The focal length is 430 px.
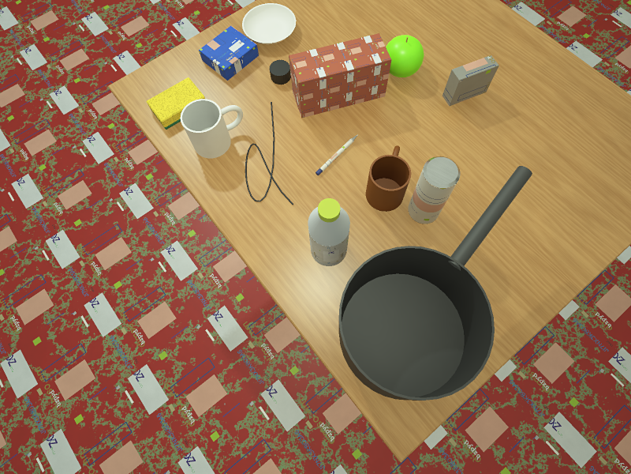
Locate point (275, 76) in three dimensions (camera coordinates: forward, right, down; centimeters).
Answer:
(83.4, -7.7, -31.0)

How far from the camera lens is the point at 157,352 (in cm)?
127.8

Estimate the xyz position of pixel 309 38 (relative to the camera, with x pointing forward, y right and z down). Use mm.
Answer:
(897, -12, -413)

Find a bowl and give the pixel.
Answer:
(269,23)

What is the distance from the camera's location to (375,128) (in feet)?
2.653

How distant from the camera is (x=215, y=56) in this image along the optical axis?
33.31 inches

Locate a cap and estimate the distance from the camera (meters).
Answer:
(280, 72), 0.834 meters

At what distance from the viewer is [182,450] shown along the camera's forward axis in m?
1.177

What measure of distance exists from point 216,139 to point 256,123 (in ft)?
0.336

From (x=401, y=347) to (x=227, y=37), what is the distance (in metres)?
0.679

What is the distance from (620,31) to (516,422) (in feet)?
5.090

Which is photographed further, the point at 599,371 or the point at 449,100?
the point at 599,371

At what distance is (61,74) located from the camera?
1.689m

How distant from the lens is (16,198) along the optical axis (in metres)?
1.486

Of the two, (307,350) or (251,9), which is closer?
(251,9)

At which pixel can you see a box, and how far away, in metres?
[469,80], 0.770 metres

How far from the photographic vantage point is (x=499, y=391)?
1.212 m

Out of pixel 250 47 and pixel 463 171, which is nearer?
pixel 463 171

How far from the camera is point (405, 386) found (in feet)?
2.075

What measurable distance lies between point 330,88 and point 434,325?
0.444 meters
